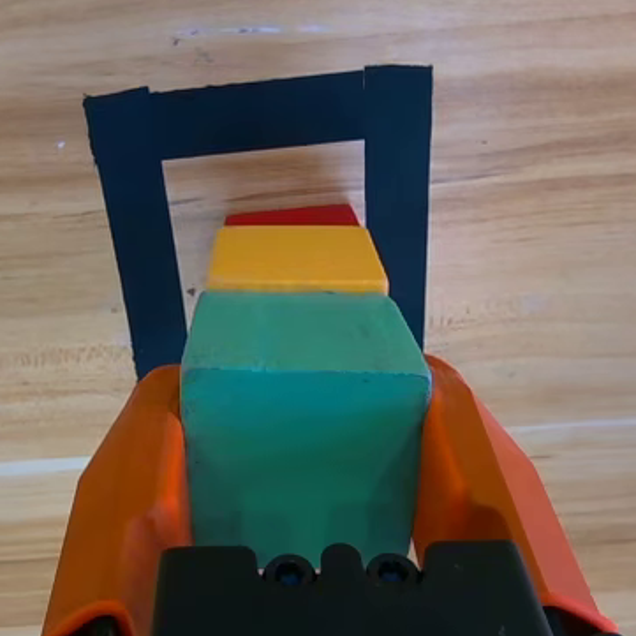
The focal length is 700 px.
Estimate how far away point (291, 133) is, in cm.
20.9
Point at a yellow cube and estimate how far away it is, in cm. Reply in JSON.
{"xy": [291, 259], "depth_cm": 15.6}
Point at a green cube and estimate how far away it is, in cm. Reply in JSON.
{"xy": [303, 421], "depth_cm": 11.9}
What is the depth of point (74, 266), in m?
0.230
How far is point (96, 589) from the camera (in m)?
0.087
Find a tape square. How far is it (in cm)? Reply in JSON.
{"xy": [131, 236], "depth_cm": 22.5}
